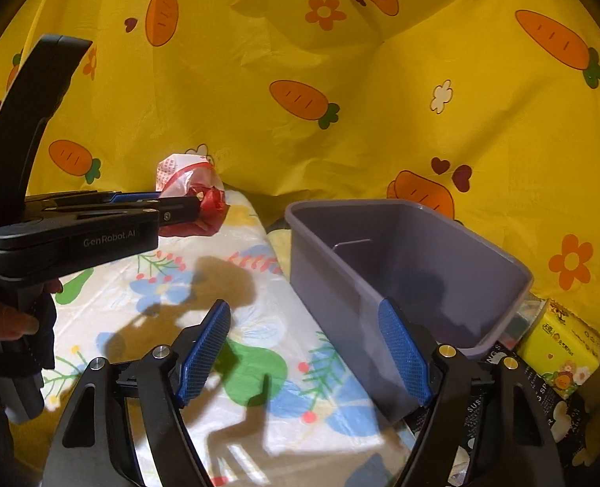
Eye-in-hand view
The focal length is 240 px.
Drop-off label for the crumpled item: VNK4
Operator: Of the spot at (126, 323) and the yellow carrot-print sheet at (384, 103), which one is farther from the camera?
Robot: yellow carrot-print sheet at (384, 103)
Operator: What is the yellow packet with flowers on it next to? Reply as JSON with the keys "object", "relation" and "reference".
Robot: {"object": "yellow flowery packet", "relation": "next to", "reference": "grey bin"}
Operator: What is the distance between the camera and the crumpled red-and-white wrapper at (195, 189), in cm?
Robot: 16.9
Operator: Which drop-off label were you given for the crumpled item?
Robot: The drop-off label for the crumpled item is VNK4.
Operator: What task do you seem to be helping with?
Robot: Probably putting a crumpled wrapper in a bin
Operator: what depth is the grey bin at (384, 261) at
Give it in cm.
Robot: 37.8
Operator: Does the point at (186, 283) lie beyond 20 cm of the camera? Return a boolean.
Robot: True
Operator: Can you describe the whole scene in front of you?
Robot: A grey, open-topped bin stands beside a surface covered in white cloth printed with flowers and leaves, with a yellow carrot-print sheet hanging behind. On the left, a hand-held black gripper is holding a crumpled red and white item. My own two jaws with blue pads are open at the bottom of the view.
